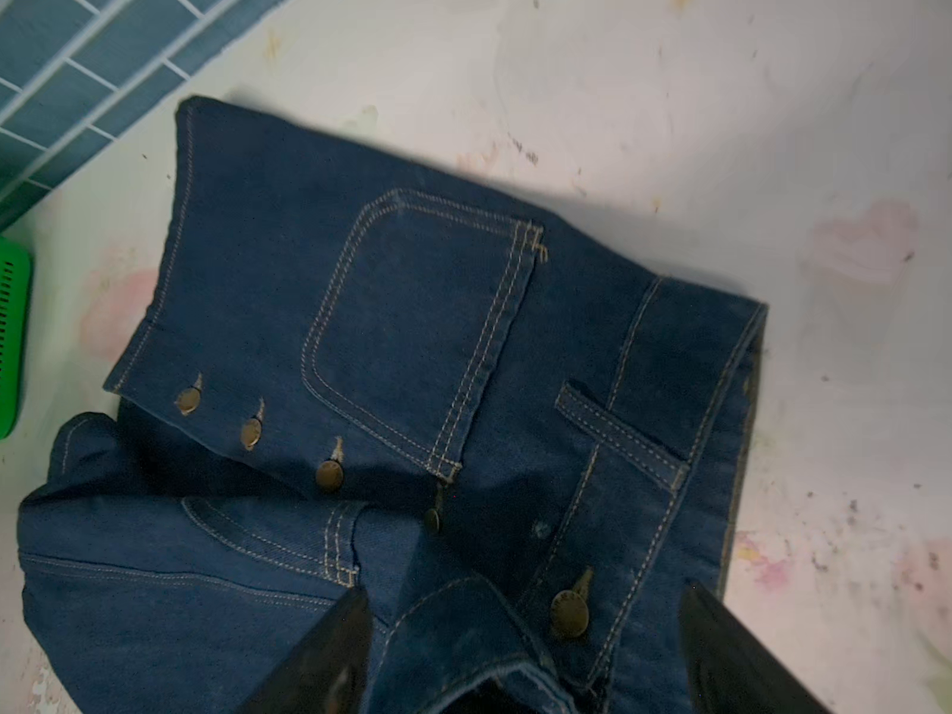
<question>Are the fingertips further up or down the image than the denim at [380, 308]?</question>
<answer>down</answer>
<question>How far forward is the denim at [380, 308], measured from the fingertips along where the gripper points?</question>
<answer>17.0 cm</answer>
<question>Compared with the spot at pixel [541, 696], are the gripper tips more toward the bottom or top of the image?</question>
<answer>top</answer>
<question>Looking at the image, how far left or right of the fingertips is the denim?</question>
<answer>8.3 cm to the left</answer>
